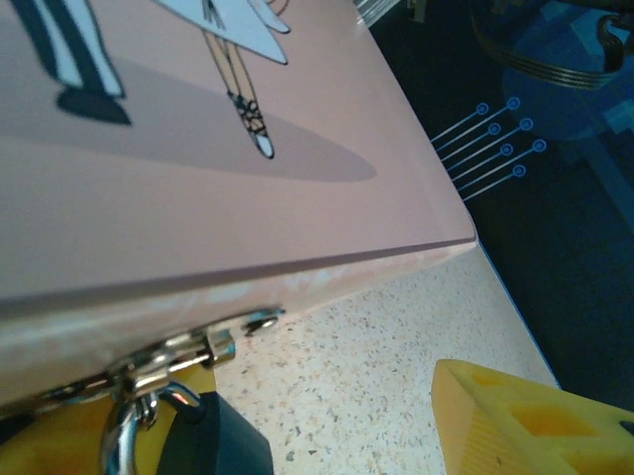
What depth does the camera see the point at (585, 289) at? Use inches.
roughly 21.2 in

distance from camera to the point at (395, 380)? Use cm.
roughly 21.4 cm

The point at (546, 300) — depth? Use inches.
roughly 22.2 in

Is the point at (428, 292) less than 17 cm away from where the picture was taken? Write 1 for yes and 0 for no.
0

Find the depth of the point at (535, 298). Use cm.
roughly 57.3 cm

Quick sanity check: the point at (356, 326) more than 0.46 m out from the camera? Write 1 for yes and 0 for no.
0

